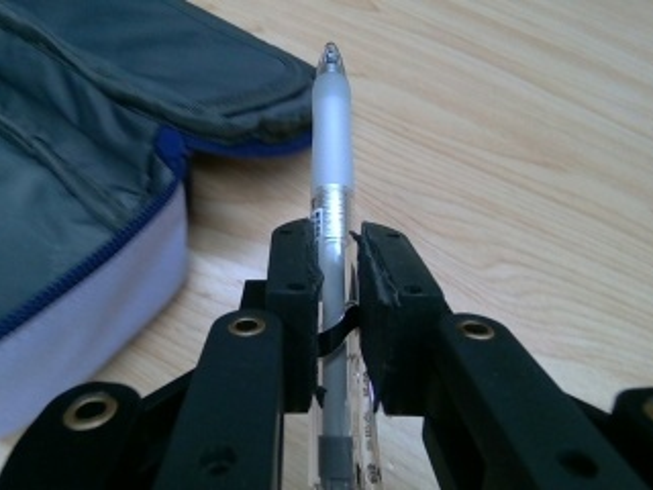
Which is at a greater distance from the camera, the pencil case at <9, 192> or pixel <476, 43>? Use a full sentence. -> Checking the pencil case at <9, 192> against pixel <476, 43>, the farther from the camera turns out to be pixel <476, 43>.
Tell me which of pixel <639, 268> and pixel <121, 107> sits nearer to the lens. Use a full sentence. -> Of pixel <639, 268> and pixel <121, 107>, the one in front from the camera's view is pixel <121, 107>.
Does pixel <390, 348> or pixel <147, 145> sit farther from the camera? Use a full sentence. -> Of pixel <390, 348> and pixel <147, 145>, the one with the larger depth is pixel <147, 145>.
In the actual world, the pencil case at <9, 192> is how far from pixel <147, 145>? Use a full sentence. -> The segment joining the pencil case at <9, 192> and pixel <147, 145> has a length of 59 mm.
